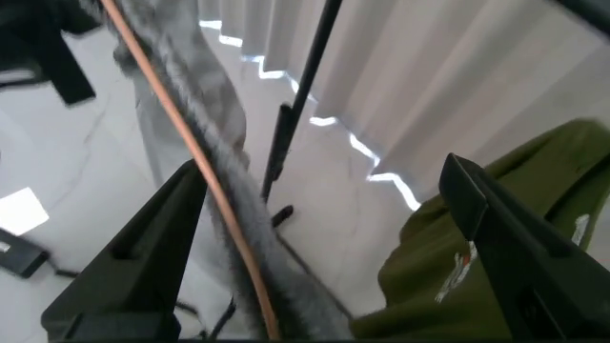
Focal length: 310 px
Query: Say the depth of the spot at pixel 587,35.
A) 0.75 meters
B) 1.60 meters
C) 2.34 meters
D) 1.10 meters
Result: A
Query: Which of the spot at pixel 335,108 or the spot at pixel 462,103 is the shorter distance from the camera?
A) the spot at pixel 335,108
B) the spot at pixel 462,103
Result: B
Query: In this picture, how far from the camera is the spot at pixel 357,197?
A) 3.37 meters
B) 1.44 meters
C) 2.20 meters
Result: B
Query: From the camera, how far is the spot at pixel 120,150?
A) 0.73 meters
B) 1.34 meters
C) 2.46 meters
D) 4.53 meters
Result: B
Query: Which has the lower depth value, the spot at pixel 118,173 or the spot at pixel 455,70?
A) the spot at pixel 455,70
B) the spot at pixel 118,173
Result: A
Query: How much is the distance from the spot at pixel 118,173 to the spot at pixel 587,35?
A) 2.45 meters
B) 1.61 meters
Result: B
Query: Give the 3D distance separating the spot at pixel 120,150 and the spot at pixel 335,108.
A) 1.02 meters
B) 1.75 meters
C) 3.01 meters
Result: A
